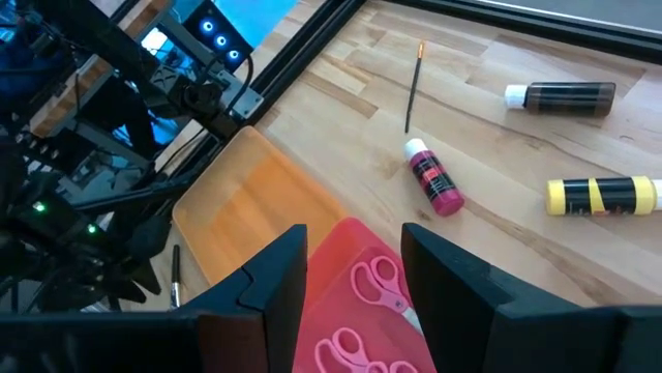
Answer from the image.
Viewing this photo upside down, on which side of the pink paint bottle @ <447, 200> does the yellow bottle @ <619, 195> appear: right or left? Left.
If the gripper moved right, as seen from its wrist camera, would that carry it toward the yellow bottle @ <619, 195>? Yes.
